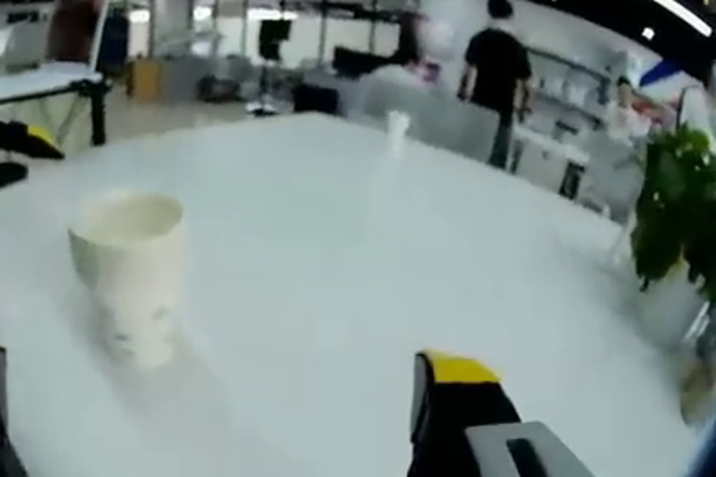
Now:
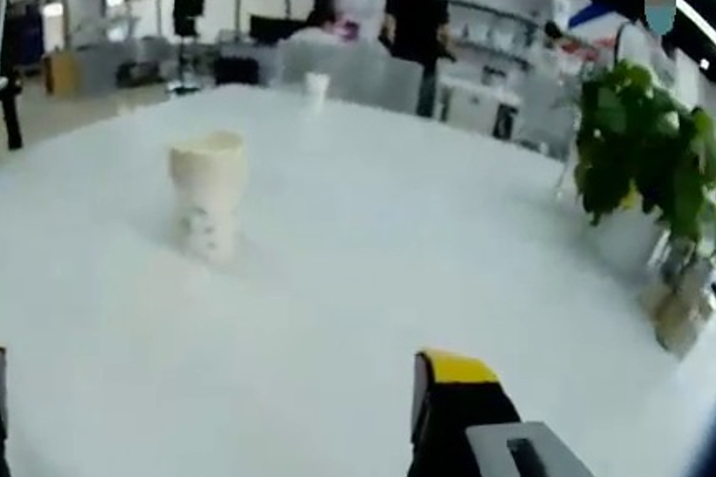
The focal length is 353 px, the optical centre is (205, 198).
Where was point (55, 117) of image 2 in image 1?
[133, 121]
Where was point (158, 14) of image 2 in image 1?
[243, 33]
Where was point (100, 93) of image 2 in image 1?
[180, 104]
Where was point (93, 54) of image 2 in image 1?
[176, 64]
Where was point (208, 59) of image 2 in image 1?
[289, 84]
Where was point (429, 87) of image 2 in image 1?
[504, 137]
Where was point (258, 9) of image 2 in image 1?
[342, 40]
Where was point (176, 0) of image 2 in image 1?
[263, 22]
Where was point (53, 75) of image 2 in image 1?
[135, 80]
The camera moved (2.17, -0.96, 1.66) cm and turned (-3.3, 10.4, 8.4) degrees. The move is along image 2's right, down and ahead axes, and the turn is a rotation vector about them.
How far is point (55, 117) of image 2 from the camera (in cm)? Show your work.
Match in image 1: (133, 121)
Lens distortion: too large to triangulate
Estimated depth: about 418.0 cm
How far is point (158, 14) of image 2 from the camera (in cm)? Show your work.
Match in image 1: (243, 33)
Lens distortion: too large to triangulate
Estimated depth: about 542.5 cm
